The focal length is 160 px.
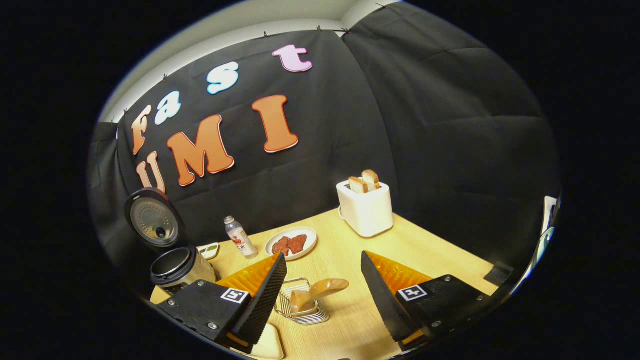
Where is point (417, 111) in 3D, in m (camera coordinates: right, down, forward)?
(0.434, -0.370, 0.547)

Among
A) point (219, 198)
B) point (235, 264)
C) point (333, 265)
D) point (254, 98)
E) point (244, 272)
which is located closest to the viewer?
point (244, 272)

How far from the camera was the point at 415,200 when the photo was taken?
742 millimetres

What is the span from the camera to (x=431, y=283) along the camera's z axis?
0.198ft

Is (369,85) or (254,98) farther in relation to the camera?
(369,85)

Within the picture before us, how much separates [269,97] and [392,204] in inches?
37.37

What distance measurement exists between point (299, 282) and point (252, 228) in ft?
1.663

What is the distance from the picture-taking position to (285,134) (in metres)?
0.685

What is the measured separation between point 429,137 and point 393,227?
0.468 metres

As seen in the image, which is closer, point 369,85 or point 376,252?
point 376,252

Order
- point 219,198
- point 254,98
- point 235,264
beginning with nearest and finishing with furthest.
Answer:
point 235,264
point 254,98
point 219,198

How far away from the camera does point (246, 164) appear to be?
676 mm

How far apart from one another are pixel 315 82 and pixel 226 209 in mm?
856

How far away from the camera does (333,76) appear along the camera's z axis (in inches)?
25.81

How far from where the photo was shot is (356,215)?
18.13 inches

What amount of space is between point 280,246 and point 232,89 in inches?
33.40

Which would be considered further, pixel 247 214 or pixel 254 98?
pixel 247 214

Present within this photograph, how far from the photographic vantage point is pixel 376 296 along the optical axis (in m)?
0.084

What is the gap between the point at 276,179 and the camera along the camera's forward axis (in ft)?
2.372

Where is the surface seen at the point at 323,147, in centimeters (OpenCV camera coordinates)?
(1.2, -20.0, 73.6)

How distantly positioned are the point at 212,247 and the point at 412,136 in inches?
46.14

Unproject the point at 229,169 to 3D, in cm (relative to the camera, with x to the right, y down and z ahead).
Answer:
(-43.1, -7.8, 65.9)

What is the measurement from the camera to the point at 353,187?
0.503m
